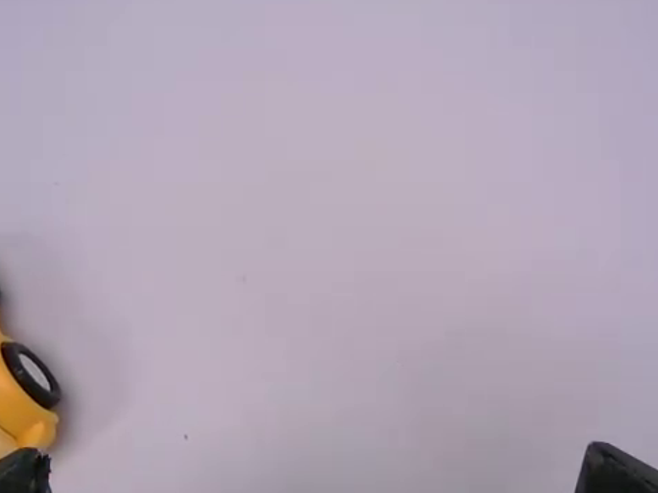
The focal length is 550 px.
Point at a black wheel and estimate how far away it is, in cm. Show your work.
Pixel: (29, 371)
Edges: (5, 343), (57, 403)
Size in pixels = sqrt((57 - 5)^2 + (403 - 343)^2) = 79 px
Actual size: about 2.6 cm
Distance from the camera = focal length * actual size / size in pixels = 550 * 2.6 / 79 = 18.1 cm
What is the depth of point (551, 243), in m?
0.219
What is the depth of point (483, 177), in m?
0.230
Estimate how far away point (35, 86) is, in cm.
24.5
